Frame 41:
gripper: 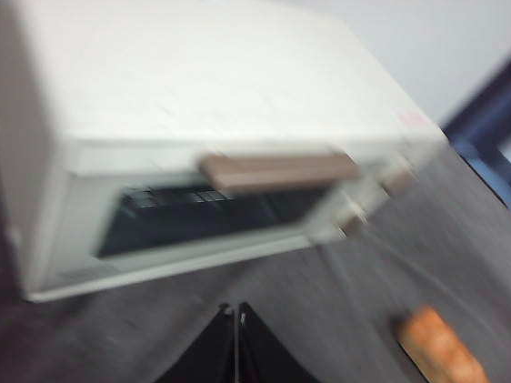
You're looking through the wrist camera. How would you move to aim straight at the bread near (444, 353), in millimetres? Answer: It needs 226 mm right and 229 mm down.
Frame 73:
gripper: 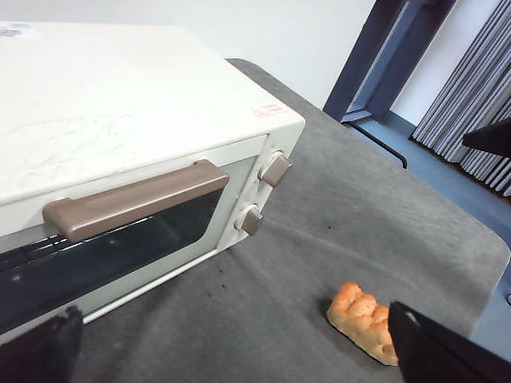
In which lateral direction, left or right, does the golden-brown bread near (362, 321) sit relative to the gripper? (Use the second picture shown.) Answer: My answer: right.
